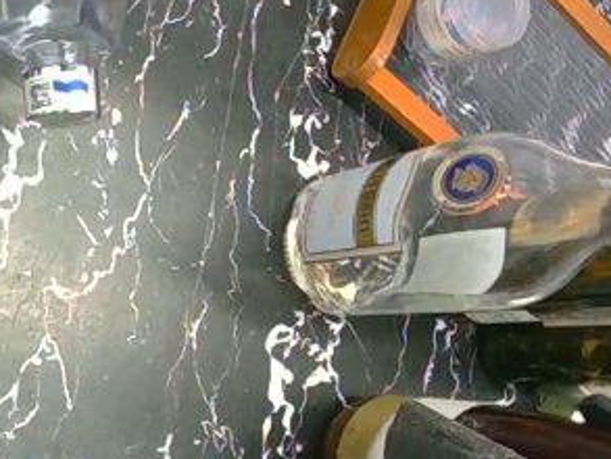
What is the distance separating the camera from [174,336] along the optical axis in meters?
0.499

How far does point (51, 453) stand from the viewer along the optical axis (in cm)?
44.4

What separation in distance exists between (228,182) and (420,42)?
6.18 inches

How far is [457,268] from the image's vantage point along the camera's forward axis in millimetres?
465

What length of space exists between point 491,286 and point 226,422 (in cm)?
16.4

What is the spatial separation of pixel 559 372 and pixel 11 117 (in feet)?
1.257

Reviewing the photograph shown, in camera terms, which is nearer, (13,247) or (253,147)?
(13,247)

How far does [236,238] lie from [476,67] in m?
0.241

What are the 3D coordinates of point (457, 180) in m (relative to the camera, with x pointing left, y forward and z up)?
(-0.069, 0.454, 0.022)

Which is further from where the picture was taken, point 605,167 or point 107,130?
point 107,130

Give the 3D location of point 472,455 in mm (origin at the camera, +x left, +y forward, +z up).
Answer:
(-20, 118, -29)

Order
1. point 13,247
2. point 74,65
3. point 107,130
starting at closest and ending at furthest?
point 74,65, point 13,247, point 107,130

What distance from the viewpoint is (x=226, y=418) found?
514 mm

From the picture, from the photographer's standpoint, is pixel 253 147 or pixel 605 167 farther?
pixel 253 147

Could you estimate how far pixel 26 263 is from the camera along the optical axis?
1.470 ft

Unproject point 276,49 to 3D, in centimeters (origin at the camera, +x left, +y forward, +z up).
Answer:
(2.1, 56.9, 11.0)

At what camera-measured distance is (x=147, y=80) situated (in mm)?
507

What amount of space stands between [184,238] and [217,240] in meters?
0.022

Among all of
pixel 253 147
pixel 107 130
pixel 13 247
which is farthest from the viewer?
pixel 253 147

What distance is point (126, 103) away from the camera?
49.8 cm

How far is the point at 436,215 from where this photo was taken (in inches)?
18.02

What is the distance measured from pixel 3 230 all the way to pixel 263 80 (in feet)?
0.636

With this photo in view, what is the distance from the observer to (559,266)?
0.455 meters
